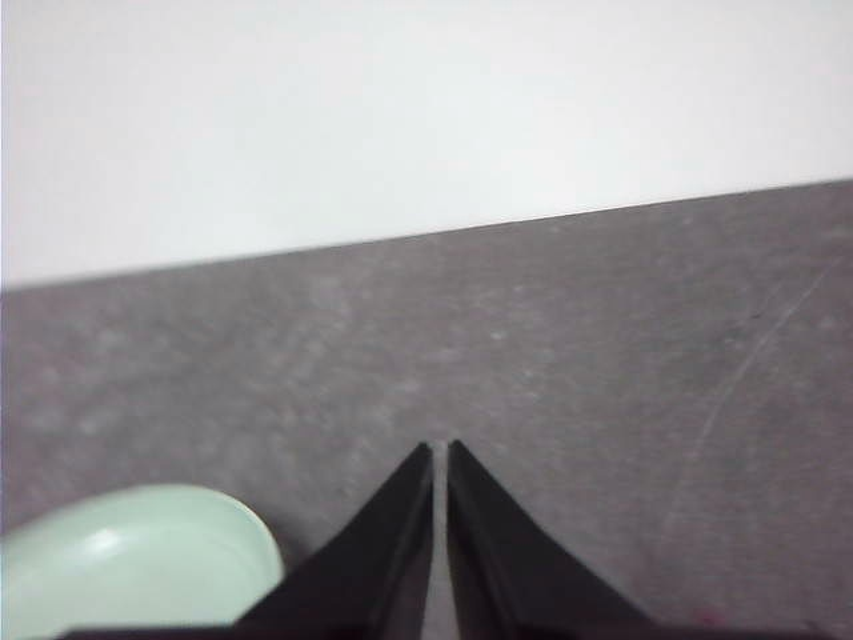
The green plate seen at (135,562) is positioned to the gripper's left.
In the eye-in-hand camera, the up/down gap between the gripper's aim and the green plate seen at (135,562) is 16.9 centimetres down.
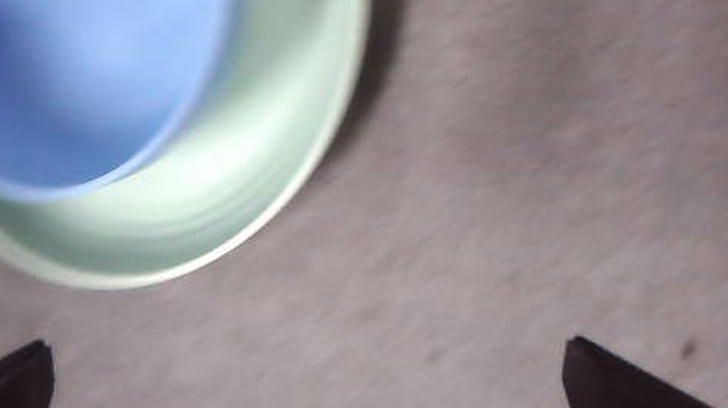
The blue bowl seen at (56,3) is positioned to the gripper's left.
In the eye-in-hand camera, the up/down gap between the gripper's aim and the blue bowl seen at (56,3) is 4.0 centimetres up.
